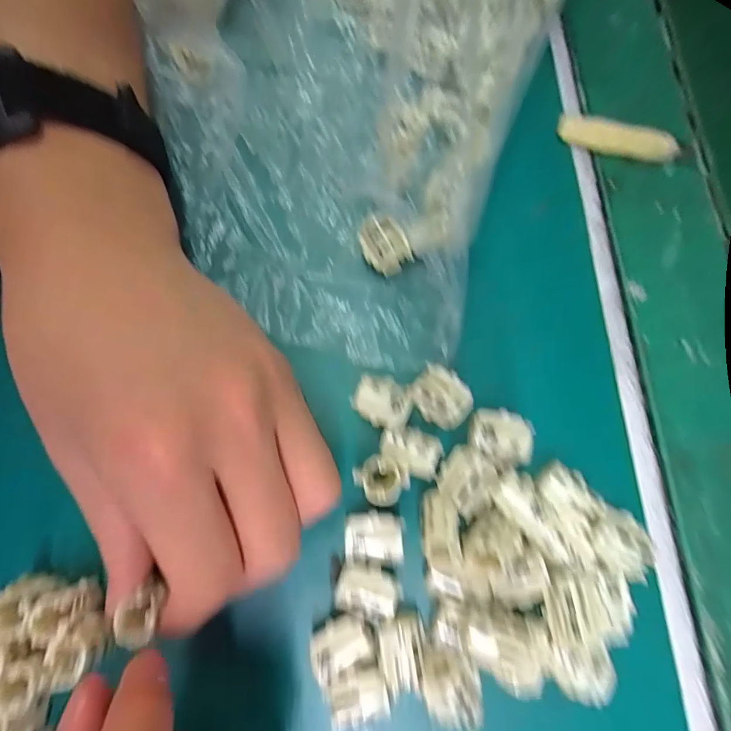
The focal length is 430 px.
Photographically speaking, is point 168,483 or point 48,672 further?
point 48,672

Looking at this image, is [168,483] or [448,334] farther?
[448,334]

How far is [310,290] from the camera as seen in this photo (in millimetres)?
191

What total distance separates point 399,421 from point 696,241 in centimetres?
15.8

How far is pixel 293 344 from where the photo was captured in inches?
7.23

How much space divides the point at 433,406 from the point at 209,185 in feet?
0.47

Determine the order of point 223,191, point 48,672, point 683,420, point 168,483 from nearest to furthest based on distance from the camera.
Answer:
1. point 168,483
2. point 48,672
3. point 683,420
4. point 223,191

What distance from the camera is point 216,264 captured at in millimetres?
198

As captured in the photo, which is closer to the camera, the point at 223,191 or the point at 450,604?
the point at 450,604

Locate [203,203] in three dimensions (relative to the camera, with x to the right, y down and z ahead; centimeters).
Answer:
(-7.6, -7.7, 20.3)

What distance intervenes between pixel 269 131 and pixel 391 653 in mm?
229

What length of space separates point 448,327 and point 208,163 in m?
0.14

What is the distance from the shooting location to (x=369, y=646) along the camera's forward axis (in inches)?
6.05

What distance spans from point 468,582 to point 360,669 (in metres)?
0.05

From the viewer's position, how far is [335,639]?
155mm

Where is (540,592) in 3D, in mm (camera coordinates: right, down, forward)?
(63, 82, 156)

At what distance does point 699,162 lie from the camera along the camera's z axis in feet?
0.64

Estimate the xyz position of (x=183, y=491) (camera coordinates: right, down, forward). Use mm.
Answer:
(-48, 34, 115)

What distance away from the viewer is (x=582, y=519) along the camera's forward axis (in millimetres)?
159

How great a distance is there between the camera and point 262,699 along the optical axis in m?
0.18

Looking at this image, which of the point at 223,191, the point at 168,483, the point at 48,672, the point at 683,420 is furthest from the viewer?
the point at 223,191

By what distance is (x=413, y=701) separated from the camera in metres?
0.16

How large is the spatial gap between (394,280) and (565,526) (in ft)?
0.39
